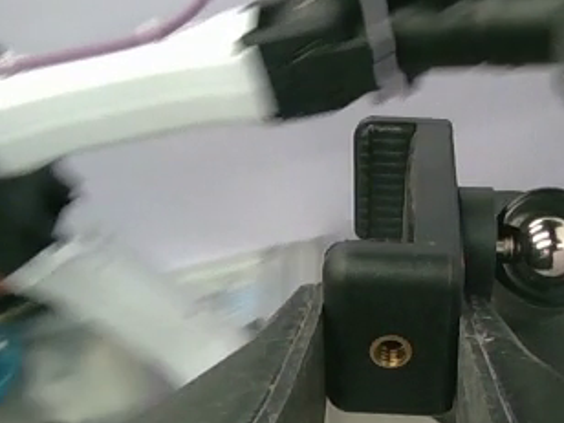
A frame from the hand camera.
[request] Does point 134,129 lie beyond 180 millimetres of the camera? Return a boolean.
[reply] true
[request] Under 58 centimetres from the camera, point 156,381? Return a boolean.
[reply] false
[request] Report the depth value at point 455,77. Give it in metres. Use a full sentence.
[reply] The camera is separated from point 455,77 by 0.792 metres.
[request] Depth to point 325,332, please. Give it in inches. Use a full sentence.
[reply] Point 325,332 appears at a camera distance of 5.0 inches.
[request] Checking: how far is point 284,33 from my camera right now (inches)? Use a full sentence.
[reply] Seen from the camera, point 284,33 lies at a depth of 16.3 inches.
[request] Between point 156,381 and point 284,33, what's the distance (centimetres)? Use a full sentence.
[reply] Point 156,381 and point 284,33 are 55.2 centimetres apart.
